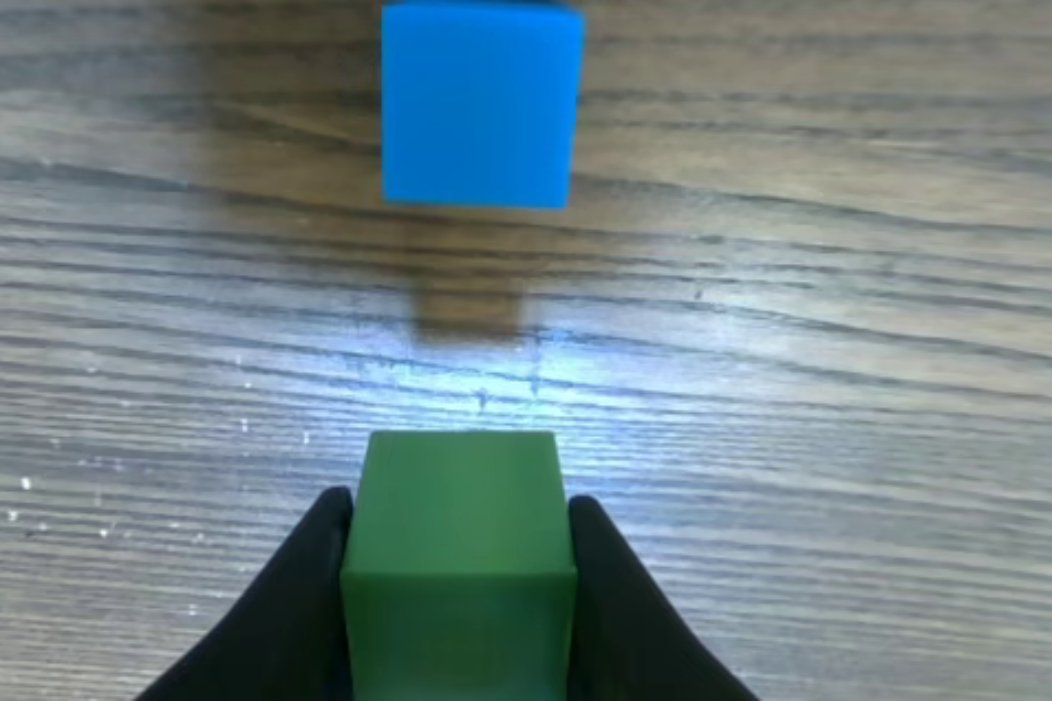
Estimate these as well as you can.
Distance (the small green plastic cube at (457, 514), the small blue plastic cube at (475, 100)) - 5.4 centimetres
true width of the small blue plastic cube at (475, 100) - 2.6 centimetres
the small green plastic cube at (457, 514) depth estimate - 8.5 centimetres
